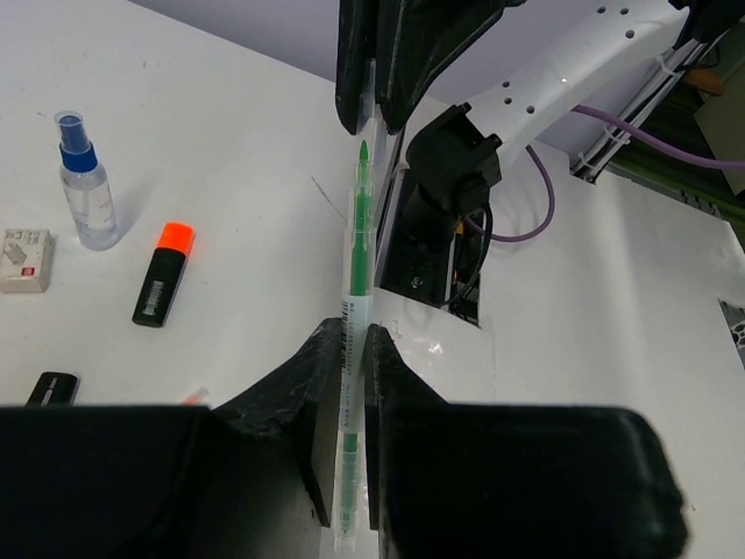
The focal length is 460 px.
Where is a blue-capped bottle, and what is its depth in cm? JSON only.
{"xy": [82, 171], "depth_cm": 33.9}
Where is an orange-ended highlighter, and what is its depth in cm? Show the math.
Position in the image: (175, 245)
Edges: (147, 270), (178, 280)
Span in pixels = √((178 - 147)² + (280 - 270)²) = 33 px
True span ≈ 2.7 cm
Distance from the camera = focal length × true span / span in pixels = 460 × 2.7 / 33 = 37.6 cm
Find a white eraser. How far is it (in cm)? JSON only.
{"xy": [27, 247], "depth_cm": 37.0}
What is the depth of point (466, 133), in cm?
42.0
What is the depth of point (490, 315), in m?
0.509
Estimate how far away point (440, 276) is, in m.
0.503
